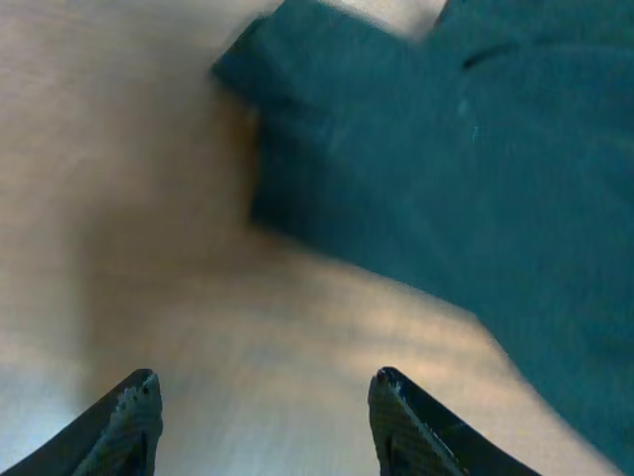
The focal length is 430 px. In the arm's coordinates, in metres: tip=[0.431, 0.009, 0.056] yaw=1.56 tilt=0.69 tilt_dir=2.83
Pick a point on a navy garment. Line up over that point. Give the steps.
Navy garment: pixel (473, 151)
Going straight down, the gripper lands at: (222, 364)
Error right in the image ≈ 0.116 m
Error up in the image ≈ 0.095 m
Image right, in the arm's axes = (cos(yaw), sin(yaw)) = (cos(1.56), sin(1.56)) = (0.011, 1.000)
Image up, in the arm's axes = (-sin(yaw), cos(yaw)) = (-1.000, 0.011)
Move = error right × image right + error up × image up = 0.116 × (0.011, 1.000) + 0.095 × (-1.000, 0.011) = (-0.094, 0.117) m
Goal = tip + move = (0.431, 0.009) + (-0.094, 0.117) = (0.337, 0.126) m
Length of the move = √((-0.094)² + 0.117²) = 0.150 m
Lined up already (within 0.02 m)? 0.150 ≥ 0.02, so no
